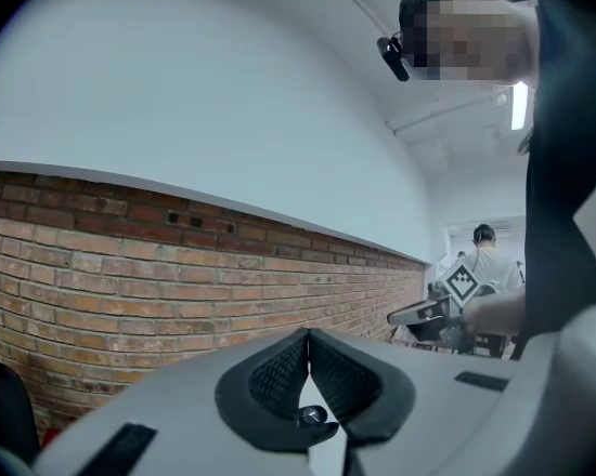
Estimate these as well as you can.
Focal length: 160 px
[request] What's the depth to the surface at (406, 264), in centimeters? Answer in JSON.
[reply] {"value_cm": 169.6}
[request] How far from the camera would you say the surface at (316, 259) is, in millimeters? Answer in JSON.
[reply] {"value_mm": 811}
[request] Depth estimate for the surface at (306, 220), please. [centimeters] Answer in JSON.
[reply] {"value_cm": 60.6}
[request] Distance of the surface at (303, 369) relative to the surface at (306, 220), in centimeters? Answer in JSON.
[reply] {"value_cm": 53.9}
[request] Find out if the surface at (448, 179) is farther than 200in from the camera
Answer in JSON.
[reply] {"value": false}
